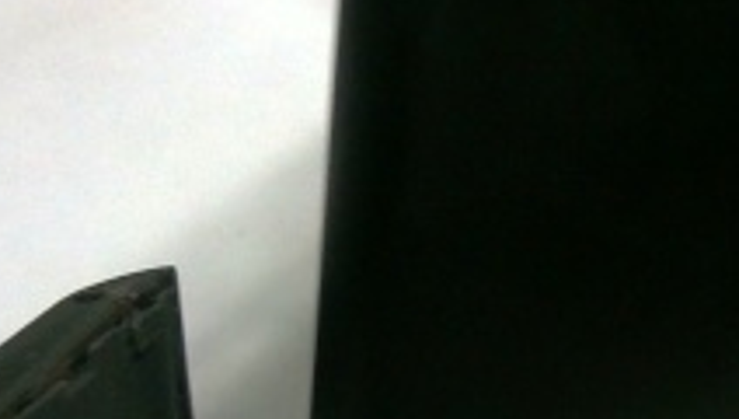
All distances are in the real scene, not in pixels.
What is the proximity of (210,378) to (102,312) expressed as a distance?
0.12 meters

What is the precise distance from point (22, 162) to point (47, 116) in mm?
21

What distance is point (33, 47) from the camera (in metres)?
0.28

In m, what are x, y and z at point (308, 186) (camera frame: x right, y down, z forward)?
(-0.018, -0.007, 0.243)

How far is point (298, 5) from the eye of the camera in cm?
31.2

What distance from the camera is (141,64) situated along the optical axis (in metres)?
0.28

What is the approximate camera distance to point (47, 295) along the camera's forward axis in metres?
0.21

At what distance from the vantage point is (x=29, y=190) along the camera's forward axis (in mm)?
235

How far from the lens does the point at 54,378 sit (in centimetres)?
6.9

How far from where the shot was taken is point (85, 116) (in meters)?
0.26

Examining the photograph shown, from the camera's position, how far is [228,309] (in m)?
0.21

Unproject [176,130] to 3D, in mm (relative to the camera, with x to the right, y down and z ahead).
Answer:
(-61, -25, 257)

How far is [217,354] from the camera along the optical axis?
19.8 centimetres

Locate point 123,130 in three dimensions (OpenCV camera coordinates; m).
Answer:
(-0.077, -0.024, 0.255)
